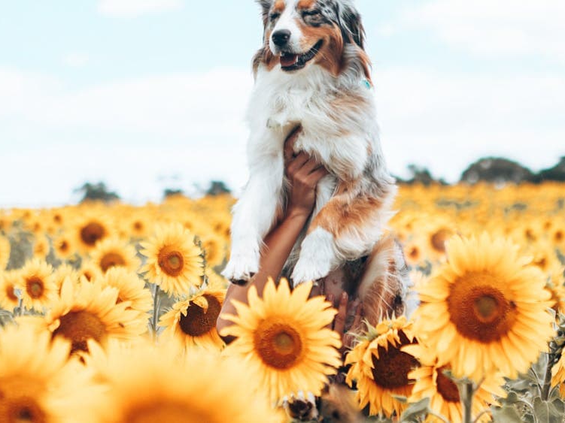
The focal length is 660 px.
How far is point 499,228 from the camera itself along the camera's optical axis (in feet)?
25.4

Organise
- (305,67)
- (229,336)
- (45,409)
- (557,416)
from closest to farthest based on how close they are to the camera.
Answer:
(45,409) < (557,416) < (229,336) < (305,67)

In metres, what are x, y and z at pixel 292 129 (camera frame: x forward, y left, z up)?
(3.62, -0.05, 0.45)

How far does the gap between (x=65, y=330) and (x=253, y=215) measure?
167 cm

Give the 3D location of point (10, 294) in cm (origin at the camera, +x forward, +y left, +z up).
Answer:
(421, 171, -53)

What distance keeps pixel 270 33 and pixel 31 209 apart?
280 inches

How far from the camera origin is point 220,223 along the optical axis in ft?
25.2

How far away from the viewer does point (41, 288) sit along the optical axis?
3.58m

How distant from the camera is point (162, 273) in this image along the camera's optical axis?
11.3 feet

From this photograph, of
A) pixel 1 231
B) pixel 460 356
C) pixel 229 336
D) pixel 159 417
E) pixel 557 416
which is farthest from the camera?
pixel 1 231

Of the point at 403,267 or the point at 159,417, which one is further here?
the point at 403,267

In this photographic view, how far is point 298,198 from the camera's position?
3.61 meters

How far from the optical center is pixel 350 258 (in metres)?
3.34

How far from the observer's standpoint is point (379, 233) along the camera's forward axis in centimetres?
343

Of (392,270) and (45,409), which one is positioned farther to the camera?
(392,270)

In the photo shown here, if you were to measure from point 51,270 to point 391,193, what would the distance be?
1.96 m

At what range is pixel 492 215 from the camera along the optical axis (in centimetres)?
1208

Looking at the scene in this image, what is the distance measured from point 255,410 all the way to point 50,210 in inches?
368

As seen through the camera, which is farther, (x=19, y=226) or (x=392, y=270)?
(x=19, y=226)

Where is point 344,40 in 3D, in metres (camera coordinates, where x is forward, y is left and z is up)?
(3.54, -0.34, 0.93)

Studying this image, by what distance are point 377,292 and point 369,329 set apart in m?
1.11

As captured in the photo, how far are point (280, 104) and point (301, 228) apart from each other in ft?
2.27

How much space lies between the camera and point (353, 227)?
10.9ft
